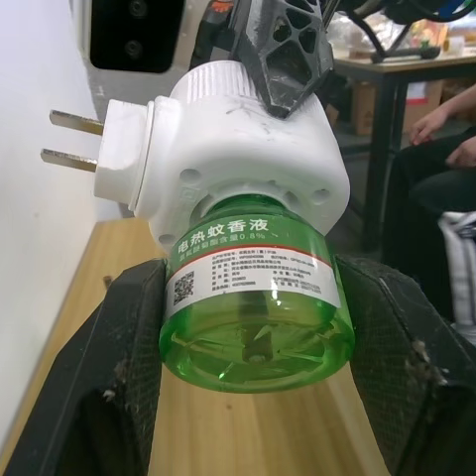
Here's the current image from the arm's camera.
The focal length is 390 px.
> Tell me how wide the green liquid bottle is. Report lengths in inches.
1.4 in
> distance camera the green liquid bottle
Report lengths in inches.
2.7 in
